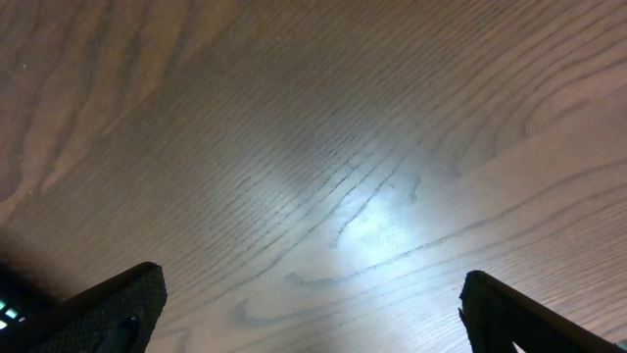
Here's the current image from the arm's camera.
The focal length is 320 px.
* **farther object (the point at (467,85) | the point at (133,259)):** point at (133,259)
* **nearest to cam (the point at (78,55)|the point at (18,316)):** point at (78,55)
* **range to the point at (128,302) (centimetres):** 7.9
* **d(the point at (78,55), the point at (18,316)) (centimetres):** 24.2
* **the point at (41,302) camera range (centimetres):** 29.1
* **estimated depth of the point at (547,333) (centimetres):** 6.3
